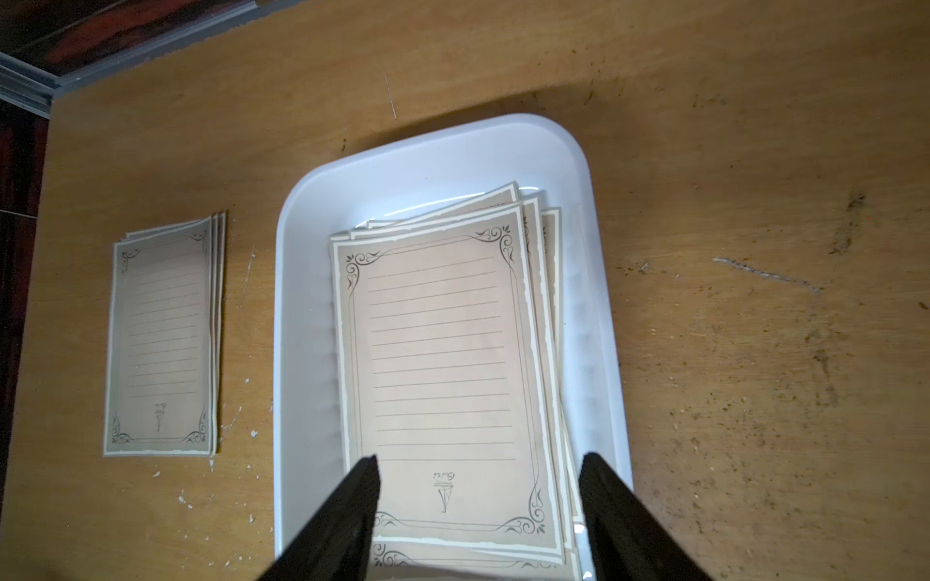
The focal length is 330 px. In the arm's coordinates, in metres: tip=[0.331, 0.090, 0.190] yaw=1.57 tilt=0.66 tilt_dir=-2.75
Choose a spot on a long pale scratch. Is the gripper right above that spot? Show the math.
Long pale scratch: pixel (766, 274)
Going straight down, the gripper lands at: (534, 389)
Offset right in the picture ≈ 0.160 m
Offset up in the picture ≈ 0.079 m
Picture right, in the arm's axes = (cos(yaw), sin(yaw)) = (cos(1.57), sin(1.57)) = (0.001, 1.000)
Picture up, in the arm's axes = (-sin(yaw), cos(yaw)) = (-1.000, 0.001)
Move = offset right × picture right + offset up × picture up = 0.160 × (0.001, 1.000) + 0.079 × (-1.000, 0.001) = (-0.079, 0.160) m
Target = tip + move = (0.331, 0.090) + (-0.079, 0.160) = (0.252, 0.250) m
Distance to move = √((-0.079)² + 0.160²) = 0.178 m
Lined up (within 0.02 m)? 0.178 ≥ 0.02, so no
